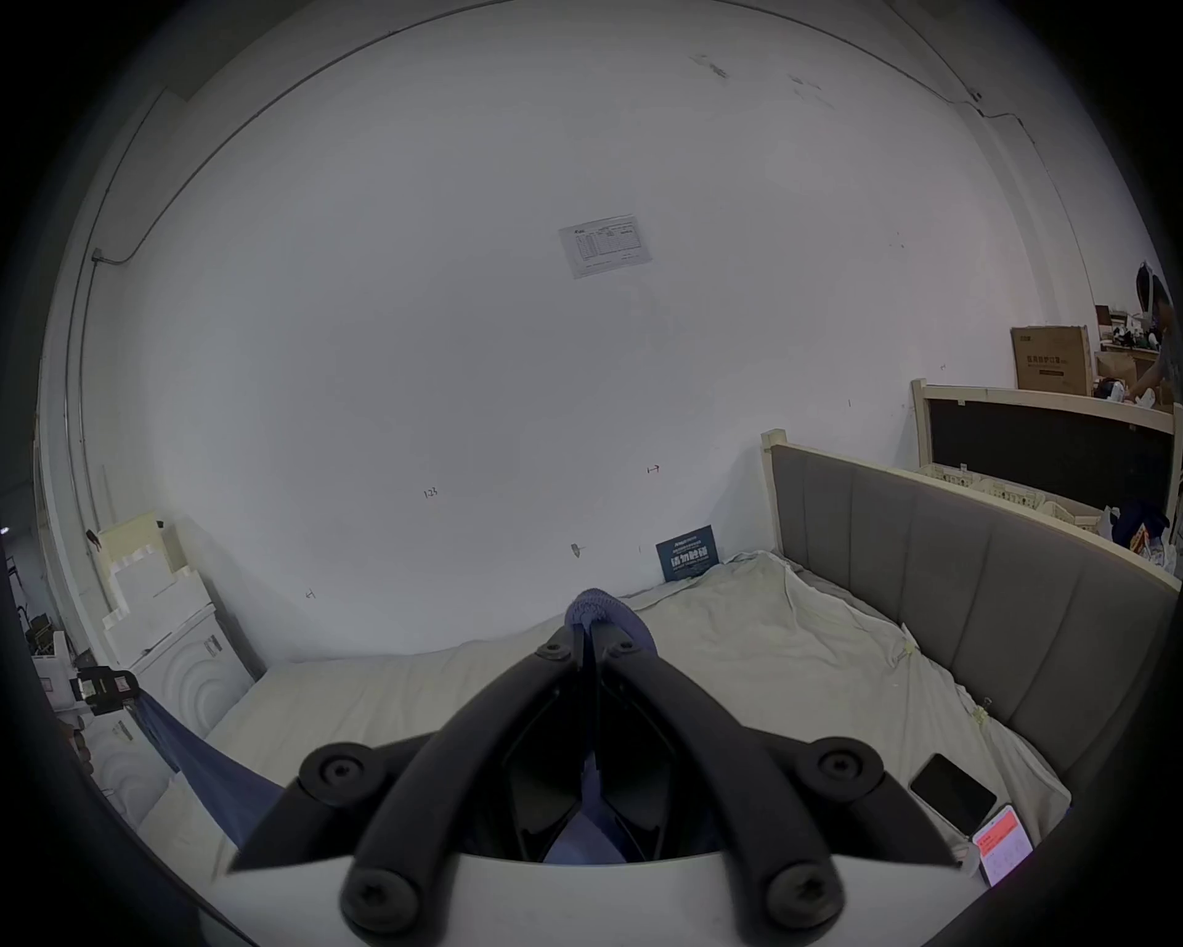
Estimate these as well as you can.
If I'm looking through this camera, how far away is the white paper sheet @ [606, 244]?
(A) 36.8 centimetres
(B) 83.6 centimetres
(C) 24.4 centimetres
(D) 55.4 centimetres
(B) 83.6 centimetres
